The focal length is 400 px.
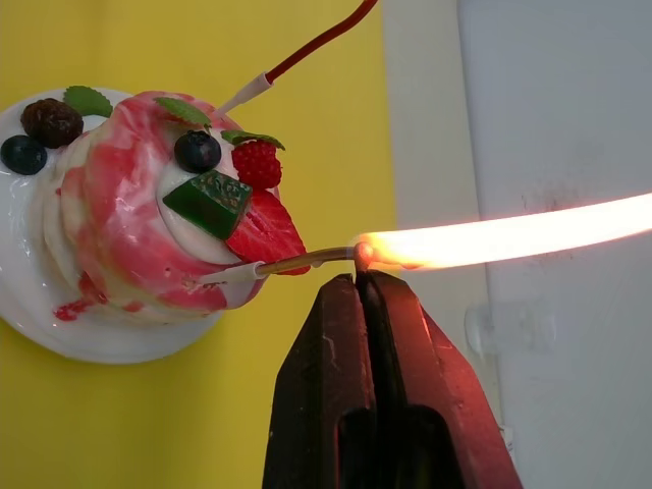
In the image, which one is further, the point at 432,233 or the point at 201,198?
the point at 201,198

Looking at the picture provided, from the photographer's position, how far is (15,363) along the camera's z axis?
0.149 metres

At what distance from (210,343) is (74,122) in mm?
122

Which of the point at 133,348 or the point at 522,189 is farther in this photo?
the point at 522,189

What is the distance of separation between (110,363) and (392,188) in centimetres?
31.2

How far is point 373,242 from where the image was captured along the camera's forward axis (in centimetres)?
9.0

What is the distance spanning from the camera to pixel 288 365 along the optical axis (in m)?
0.068

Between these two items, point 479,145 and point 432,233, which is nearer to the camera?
point 432,233

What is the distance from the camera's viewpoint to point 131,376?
180mm

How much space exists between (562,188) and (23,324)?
68.1 cm

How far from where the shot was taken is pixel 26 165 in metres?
0.151

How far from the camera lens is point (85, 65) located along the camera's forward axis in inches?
7.44

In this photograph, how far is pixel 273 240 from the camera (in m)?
0.151

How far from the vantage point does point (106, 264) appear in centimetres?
13.0

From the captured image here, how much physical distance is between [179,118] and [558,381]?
0.620m

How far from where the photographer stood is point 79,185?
0.433 feet

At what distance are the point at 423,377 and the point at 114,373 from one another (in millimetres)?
162

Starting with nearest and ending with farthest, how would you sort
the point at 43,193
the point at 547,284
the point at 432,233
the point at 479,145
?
1. the point at 432,233
2. the point at 43,193
3. the point at 547,284
4. the point at 479,145

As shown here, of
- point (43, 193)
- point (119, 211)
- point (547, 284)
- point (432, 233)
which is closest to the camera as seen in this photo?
point (432, 233)

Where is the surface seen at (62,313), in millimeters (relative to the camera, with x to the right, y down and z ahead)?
(-102, 28, 152)

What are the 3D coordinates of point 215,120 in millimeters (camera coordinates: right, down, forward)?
(-45, -48, 160)

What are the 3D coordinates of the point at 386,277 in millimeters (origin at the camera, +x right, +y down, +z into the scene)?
(13, 8, 84)

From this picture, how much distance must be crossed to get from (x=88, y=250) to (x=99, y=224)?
0.013 meters
